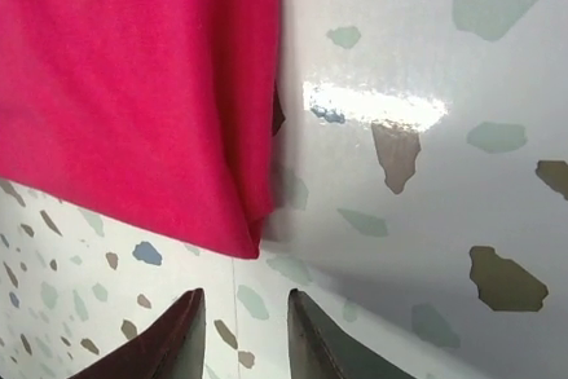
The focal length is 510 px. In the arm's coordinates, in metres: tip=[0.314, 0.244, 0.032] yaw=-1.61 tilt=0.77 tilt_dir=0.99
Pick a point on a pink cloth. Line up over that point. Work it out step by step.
Pink cloth: at (93, 61)
Going straight down, the gripper lands at: (290, 270)
Offset right in the image ≈ -0.070 m
Offset up in the image ≈ 0.059 m
Image right, in the arm's axes = (cos(yaw), sin(yaw)) = (cos(-1.61), sin(-1.61)) = (-0.039, -0.999)
Image up, in the arm's axes = (-sin(yaw), cos(yaw)) = (0.999, -0.039)
Move = offset right * image right + offset up * image up = -0.070 * (-0.039, -0.999) + 0.059 * (0.999, -0.039) = (0.062, 0.068) m
New position = tip + move = (0.314, 0.244) + (0.062, 0.068) = (0.376, 0.312) m
Length of the move = sqrt(0.062^2 + 0.068^2) = 0.092 m
Lined up before the move (within 0.02 m)? 0.092 >= 0.02, so no
